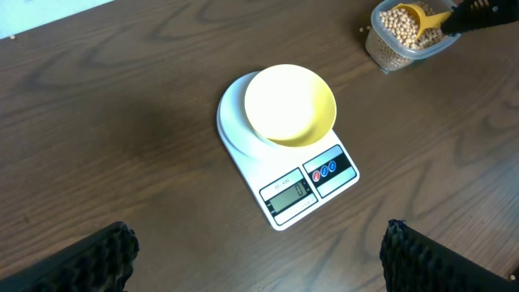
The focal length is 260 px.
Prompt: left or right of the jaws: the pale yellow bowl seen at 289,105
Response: Right.

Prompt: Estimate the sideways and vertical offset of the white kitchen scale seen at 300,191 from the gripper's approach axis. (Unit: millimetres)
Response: 55 millimetres to the right; 145 millimetres down.

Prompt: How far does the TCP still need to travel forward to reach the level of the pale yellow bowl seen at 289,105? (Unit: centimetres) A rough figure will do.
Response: About 30 centimetres.

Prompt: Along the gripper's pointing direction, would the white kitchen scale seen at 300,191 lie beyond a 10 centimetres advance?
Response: Yes.

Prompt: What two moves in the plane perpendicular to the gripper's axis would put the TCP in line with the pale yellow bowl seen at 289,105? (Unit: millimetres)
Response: 42 millimetres to the right; 44 millimetres down.

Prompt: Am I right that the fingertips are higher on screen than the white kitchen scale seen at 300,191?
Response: No.

